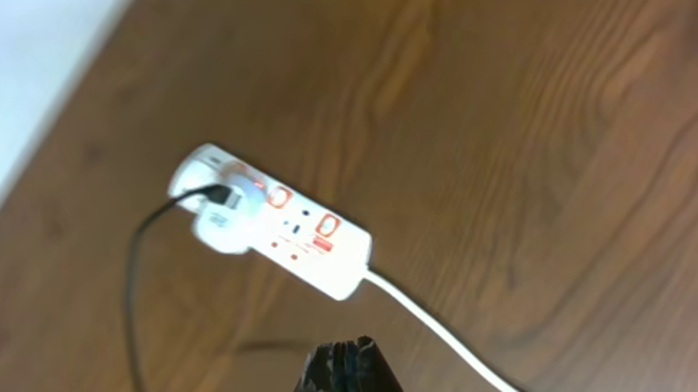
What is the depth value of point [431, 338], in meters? 0.404 meters.
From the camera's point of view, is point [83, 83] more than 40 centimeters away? Yes.
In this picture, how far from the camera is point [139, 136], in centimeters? 50.6 centimeters.
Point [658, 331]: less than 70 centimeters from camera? Yes.
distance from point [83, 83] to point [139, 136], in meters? 0.109 meters.
